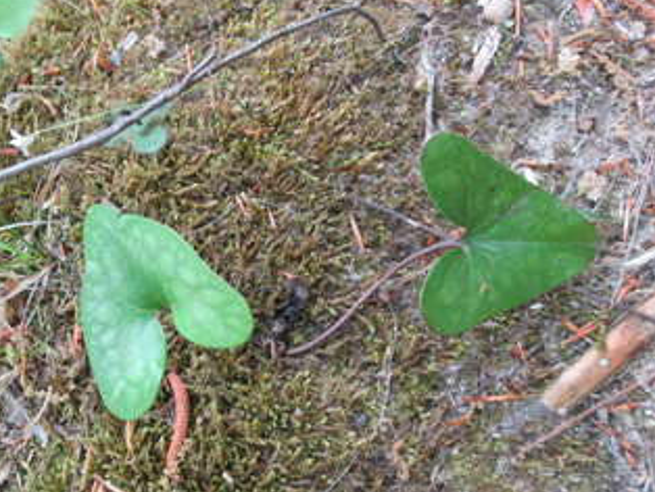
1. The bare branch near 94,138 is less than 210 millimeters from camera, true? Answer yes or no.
no
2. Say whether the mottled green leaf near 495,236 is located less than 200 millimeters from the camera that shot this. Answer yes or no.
no
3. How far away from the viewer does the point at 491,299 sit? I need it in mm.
309
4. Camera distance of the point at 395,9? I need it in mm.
374
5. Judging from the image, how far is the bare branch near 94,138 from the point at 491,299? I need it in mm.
151
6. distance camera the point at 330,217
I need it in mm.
354
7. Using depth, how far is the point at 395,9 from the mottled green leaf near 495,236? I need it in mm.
113
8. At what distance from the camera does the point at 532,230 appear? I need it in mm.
307
